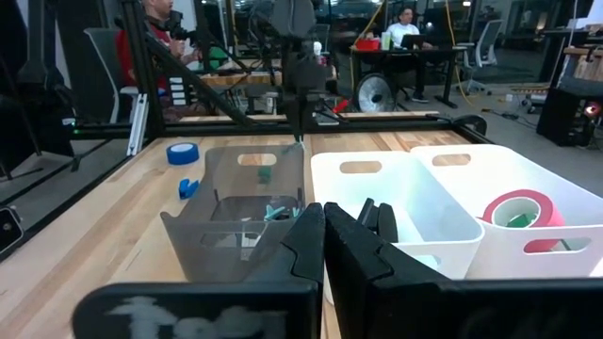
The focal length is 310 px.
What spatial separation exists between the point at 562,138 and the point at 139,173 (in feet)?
11.999

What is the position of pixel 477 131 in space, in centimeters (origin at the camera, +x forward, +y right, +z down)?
(72.8, 42.5, -9.4)

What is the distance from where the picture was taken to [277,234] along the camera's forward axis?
0.952ft

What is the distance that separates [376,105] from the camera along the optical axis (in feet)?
11.586

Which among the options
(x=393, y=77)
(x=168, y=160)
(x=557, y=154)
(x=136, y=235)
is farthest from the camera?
(x=393, y=77)

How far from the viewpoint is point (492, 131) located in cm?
334.3

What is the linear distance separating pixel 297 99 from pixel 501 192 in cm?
33.2

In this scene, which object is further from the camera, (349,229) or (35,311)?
(35,311)

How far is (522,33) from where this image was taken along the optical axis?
12.354 ft

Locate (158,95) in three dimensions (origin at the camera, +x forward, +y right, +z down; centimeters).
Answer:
(71.3, -33.1, -17.6)

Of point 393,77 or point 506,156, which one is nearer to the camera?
point 506,156

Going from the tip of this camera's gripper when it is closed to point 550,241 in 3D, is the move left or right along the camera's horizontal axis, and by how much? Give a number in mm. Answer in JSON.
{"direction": "right", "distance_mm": 211}

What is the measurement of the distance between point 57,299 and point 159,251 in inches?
3.96

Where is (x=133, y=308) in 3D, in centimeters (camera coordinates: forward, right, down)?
(3.3, -1.8, 1.5)

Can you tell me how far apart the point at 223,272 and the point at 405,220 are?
9.31 inches

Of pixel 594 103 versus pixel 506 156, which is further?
pixel 594 103

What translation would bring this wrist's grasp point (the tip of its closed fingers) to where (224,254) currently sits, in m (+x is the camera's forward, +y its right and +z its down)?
(0.185, -0.083, 0.062)

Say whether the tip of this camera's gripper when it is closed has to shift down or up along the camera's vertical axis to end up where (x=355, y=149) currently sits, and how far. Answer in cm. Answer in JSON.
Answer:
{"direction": "up", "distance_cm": 6.4}

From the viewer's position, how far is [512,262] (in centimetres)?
26.9

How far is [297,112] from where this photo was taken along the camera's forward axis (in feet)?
1.692

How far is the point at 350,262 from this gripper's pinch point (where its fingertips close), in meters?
0.036

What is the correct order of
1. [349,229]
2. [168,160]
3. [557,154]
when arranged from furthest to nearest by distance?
1. [557,154]
2. [168,160]
3. [349,229]

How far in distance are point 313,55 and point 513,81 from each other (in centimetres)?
463.1

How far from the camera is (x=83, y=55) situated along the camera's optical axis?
7.452 ft

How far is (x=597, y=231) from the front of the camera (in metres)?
0.257

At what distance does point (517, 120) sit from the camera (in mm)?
3670

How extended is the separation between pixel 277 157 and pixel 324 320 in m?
0.245
